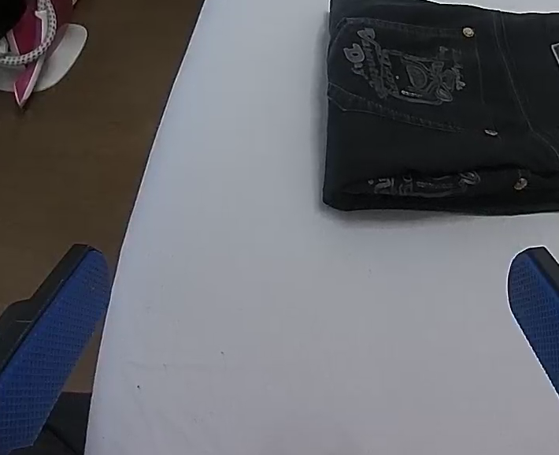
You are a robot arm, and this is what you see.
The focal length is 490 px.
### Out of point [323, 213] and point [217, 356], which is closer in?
point [217, 356]

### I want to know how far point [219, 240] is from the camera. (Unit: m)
0.334 m

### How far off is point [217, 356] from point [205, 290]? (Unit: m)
0.046 m

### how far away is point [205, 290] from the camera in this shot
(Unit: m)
0.314 m

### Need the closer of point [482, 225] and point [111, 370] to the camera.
point [111, 370]

